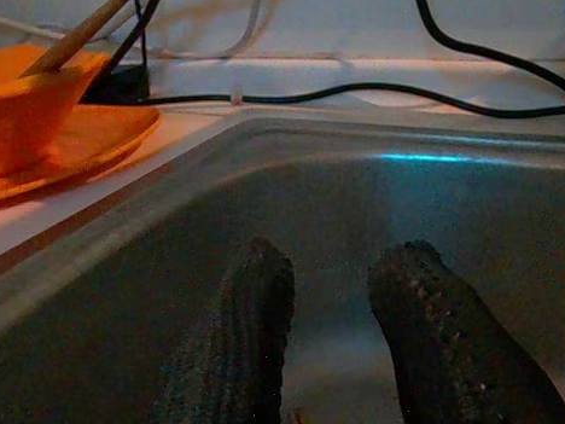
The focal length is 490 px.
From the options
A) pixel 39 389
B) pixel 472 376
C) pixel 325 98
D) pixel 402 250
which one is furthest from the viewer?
pixel 325 98

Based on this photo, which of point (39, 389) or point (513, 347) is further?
point (39, 389)

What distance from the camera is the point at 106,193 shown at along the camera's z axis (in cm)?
27.3

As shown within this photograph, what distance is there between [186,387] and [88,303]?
162mm

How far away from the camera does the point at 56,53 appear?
24.6cm

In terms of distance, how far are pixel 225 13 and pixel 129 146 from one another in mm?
175

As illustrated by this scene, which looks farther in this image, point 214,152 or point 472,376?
point 214,152

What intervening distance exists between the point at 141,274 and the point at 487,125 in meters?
0.247

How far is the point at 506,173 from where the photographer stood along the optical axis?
286mm

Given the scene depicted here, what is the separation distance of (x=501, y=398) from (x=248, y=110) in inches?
14.16

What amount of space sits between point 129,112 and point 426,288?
29.4 cm

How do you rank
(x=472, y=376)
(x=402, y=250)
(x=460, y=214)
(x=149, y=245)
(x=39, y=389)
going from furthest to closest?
(x=460, y=214) → (x=149, y=245) → (x=39, y=389) → (x=402, y=250) → (x=472, y=376)

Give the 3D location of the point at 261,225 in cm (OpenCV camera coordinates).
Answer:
(-1.3, 0.8, 30.2)

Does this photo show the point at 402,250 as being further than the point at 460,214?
No

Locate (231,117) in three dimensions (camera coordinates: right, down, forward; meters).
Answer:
(-0.041, -0.074, 0.387)

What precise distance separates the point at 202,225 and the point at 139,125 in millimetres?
93

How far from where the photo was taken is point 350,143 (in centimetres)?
32.4

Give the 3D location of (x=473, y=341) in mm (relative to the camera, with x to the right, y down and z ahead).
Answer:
(27, 18, 66)

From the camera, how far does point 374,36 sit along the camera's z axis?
37.4 centimetres

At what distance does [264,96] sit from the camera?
0.423m

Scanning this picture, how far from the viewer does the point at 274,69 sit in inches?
16.32

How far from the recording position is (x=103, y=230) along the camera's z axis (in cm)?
23.0

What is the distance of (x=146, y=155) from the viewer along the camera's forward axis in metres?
0.323
